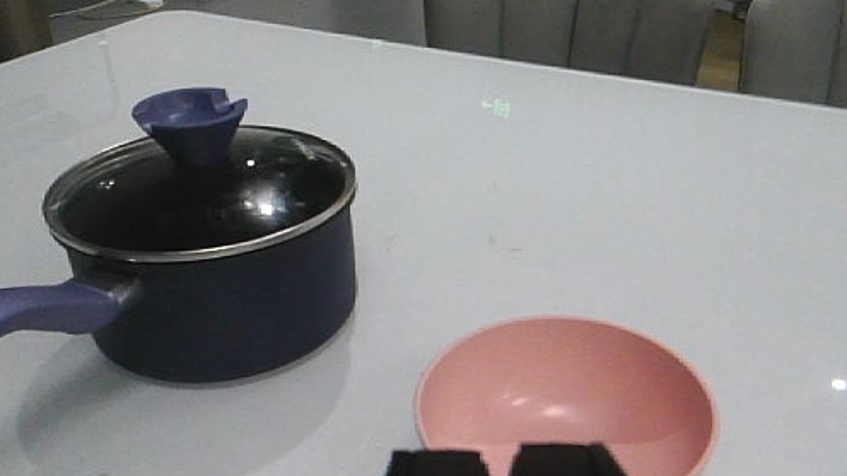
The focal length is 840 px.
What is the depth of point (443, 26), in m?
1.398
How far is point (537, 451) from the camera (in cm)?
10.9
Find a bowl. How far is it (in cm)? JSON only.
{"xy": [569, 405], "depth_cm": 43.7}
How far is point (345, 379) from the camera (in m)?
0.479
